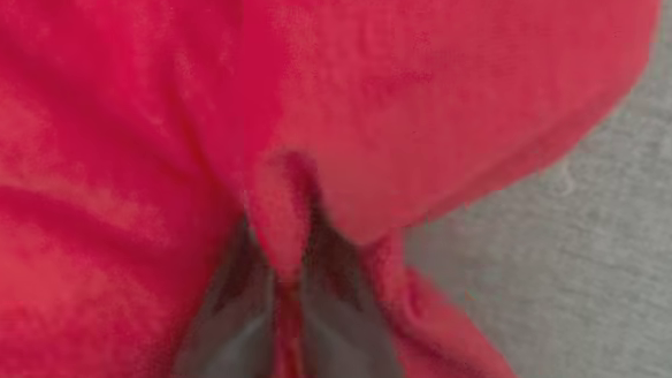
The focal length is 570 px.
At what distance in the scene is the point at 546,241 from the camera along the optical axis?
0.346 feet

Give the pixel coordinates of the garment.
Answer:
(42, 74)

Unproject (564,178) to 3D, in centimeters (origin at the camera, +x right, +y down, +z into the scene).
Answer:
(4.1, -0.2, 10.4)

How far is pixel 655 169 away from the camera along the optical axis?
0.104 metres

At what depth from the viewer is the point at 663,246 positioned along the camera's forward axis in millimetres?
106

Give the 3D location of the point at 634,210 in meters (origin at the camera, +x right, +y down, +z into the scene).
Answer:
(0.055, 0.004, 0.105)

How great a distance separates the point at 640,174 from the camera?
0.343ft

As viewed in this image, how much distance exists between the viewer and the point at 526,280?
106 mm

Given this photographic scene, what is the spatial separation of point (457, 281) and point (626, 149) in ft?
0.128

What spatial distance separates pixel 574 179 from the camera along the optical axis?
10.4 centimetres

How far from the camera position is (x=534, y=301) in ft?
0.351

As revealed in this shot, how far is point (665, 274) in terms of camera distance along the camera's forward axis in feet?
0.350
